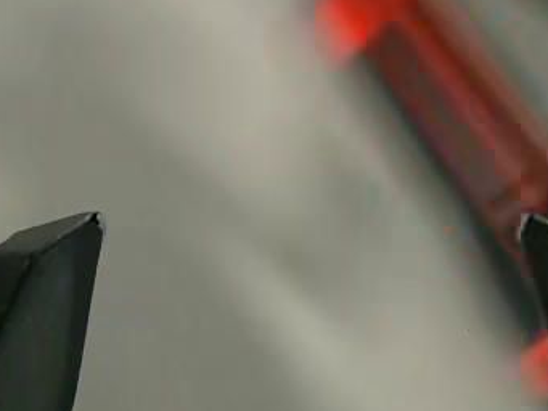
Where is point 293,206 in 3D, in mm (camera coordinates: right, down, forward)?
(4, 0, 144)

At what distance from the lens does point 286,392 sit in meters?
0.14

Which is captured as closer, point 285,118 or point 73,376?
point 73,376

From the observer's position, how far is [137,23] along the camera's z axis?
5.23 inches

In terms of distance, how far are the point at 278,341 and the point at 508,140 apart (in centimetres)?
7.1

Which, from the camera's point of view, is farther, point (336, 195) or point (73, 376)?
point (336, 195)

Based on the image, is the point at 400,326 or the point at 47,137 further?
the point at 400,326

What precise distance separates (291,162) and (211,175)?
0.061ft

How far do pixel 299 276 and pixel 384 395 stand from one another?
0.04 meters

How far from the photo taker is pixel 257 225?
0.465 feet

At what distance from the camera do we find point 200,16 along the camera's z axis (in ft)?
0.45

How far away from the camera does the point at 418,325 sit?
15.3cm

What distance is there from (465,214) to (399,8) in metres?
0.05

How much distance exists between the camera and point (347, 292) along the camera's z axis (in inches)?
5.85

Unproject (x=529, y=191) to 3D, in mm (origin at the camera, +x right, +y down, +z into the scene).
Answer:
(59, -3, 148)

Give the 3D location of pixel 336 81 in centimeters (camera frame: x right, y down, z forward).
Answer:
(1.4, -2.8, 14.5)

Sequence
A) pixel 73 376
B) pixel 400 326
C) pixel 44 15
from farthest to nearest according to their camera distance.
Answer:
1. pixel 400 326
2. pixel 44 15
3. pixel 73 376

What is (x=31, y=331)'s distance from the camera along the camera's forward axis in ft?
0.24

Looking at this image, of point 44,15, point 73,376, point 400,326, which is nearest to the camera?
point 73,376

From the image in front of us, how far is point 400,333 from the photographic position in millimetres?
152

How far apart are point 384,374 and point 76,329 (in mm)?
84

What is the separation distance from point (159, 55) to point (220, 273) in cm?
4.9

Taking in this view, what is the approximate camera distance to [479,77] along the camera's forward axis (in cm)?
14.6
